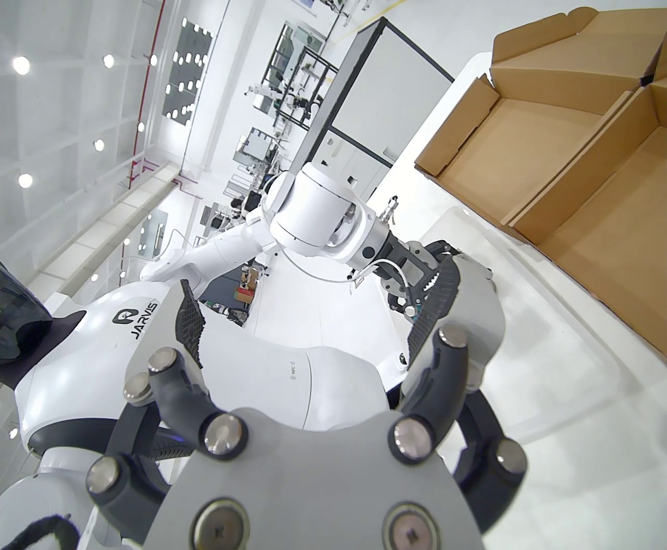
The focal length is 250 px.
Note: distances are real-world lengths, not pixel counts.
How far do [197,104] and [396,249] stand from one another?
6760mm

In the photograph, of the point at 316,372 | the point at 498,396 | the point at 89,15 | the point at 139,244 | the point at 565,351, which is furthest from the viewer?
the point at 139,244

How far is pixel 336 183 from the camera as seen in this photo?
0.903 ft

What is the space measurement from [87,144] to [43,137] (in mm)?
898

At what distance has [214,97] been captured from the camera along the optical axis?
5301 mm

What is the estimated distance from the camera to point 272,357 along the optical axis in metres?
0.499

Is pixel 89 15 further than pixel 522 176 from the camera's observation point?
Yes

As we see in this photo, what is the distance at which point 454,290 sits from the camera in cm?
8.7

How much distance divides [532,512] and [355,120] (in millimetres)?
1030

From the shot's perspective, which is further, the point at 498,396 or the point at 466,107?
the point at 466,107

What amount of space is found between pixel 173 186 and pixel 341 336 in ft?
19.450

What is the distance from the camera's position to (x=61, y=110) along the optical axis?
358.3cm

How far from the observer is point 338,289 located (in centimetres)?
266.9

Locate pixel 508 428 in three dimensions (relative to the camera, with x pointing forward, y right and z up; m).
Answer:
(0.297, 0.243, -0.206)

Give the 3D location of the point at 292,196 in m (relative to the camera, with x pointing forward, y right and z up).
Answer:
(0.289, -0.032, 0.081)

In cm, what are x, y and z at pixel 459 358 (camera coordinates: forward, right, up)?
(6.8, 4.0, -2.6)

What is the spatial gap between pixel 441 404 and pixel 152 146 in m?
7.655

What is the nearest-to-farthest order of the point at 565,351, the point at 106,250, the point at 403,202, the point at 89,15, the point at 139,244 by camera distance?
the point at 565,351 → the point at 403,202 → the point at 89,15 → the point at 106,250 → the point at 139,244

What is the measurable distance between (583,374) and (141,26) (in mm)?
7011

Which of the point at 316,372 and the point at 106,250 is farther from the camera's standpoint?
the point at 106,250

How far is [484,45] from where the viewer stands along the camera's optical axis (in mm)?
1635

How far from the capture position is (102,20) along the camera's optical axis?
3.476 meters

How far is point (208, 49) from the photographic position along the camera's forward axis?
15.870ft
